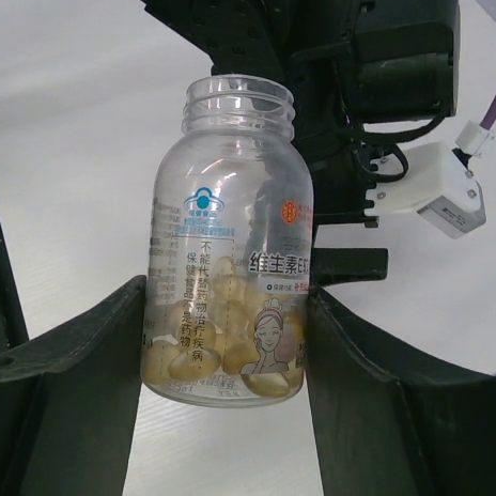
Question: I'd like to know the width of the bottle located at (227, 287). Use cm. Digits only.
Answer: 4.7

